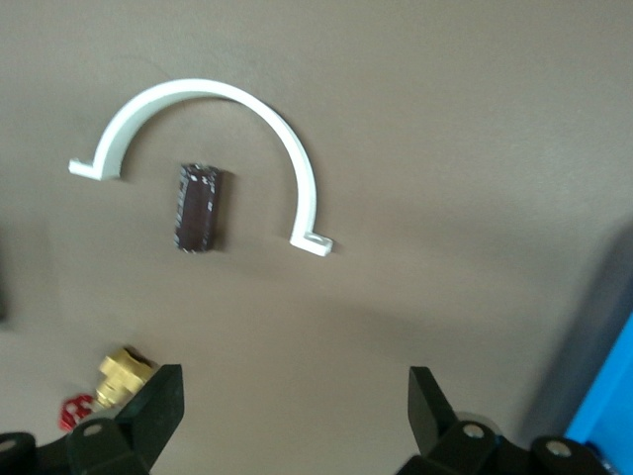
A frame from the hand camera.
Q: In normalised coordinates running from -1 at the left edge to +1 at the right edge, is the dark brown electrolytic capacitor's horizontal coordinate negative or positive?
[A] positive
[B] negative
A: [B] negative
Q: Cropping away the lower part of the picture bit by bit, which of the dark brown electrolytic capacitor or the white clamp is the last to remain?
[A] the dark brown electrolytic capacitor
[B] the white clamp
A: [B] the white clamp
Q: Which way, left or right, should the white clamp be pushed, as seen from the camera, to bring it to the middle of the picture?
[A] left
[B] right
A: [B] right
